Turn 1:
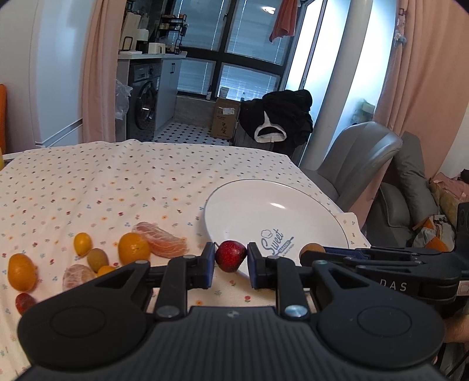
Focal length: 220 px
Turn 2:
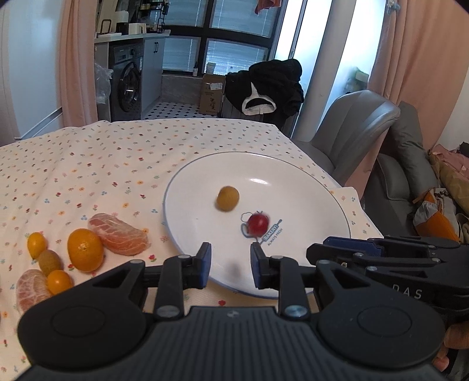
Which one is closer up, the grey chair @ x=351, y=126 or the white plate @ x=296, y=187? The white plate
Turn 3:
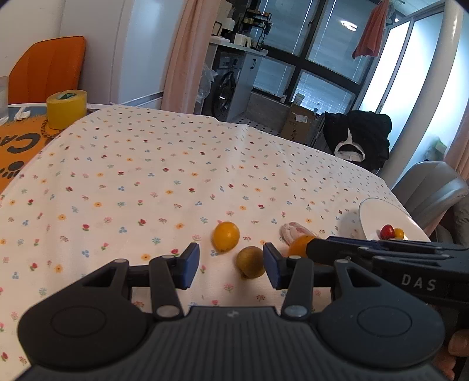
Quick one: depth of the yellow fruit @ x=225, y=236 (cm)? 18.9 cm
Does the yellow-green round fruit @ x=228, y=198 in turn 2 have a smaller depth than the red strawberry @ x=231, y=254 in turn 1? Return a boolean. False
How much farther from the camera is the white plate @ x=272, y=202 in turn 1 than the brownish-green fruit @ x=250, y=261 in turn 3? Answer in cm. 17.7 cm
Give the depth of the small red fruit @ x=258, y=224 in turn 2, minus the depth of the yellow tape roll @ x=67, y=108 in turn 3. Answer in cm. -3.5 cm
